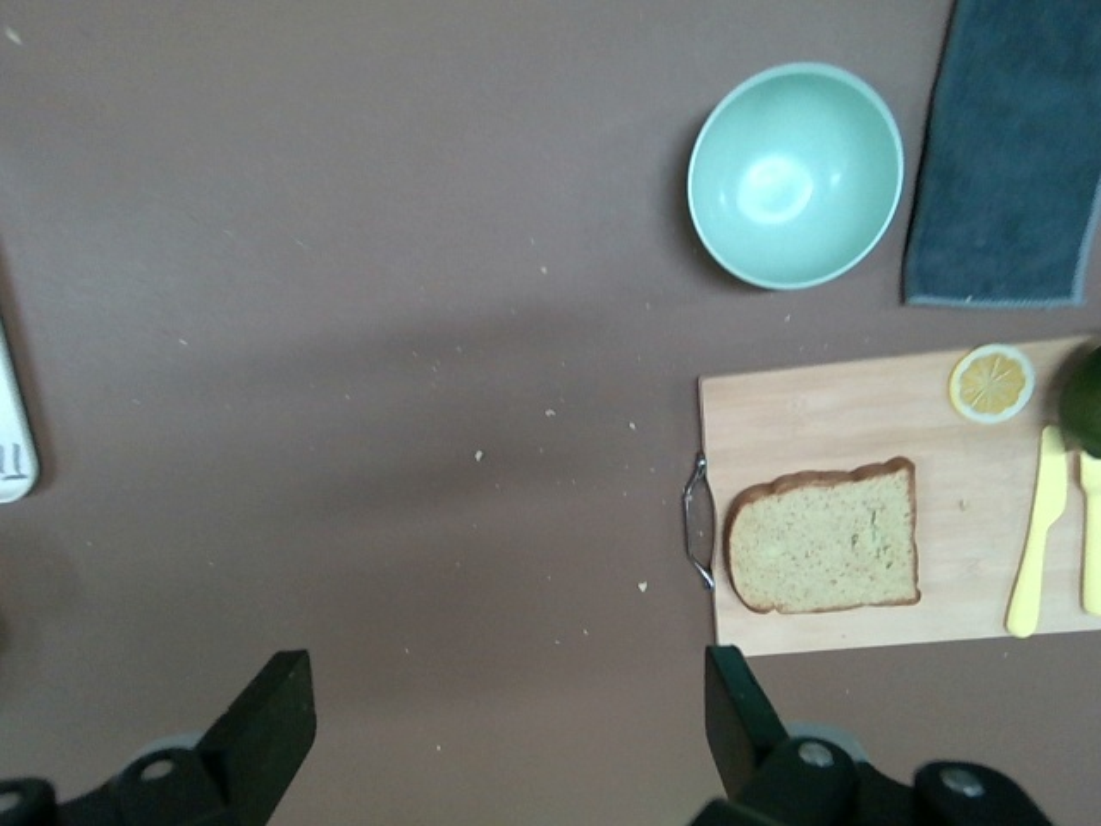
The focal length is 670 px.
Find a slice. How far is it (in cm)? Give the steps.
Pixel: (819, 541)
Endpoints: (726, 545), (914, 530)
Span in the image = sqrt((914 - 726)**2 + (545 - 530)**2) = 189 px
Actual span ~ 14.1 cm
Depth = focal length * actual span / span in the image = 670 * 14.1 / 189 = 50.0 cm
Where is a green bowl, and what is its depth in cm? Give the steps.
Pixel: (797, 155)
Endpoints: (795, 64), (795, 288)
Span in the image = 288 - 64 = 224 px
Actual span ~ 13.7 cm
Depth = focal length * actual span / span in the image = 670 * 13.7 / 224 = 41.0 cm
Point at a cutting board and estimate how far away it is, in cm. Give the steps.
Pixel: (831, 417)
Endpoints: (715, 511), (1033, 487)
Span in the image = sqrt((1033 - 715)**2 + (511 - 487)**2) = 319 px
Actual span ~ 23.8 cm
Depth = focal length * actual span / span in the image = 670 * 23.8 / 319 = 50.0 cm
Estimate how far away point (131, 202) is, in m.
0.490
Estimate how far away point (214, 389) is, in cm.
52.2
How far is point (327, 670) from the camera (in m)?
0.580
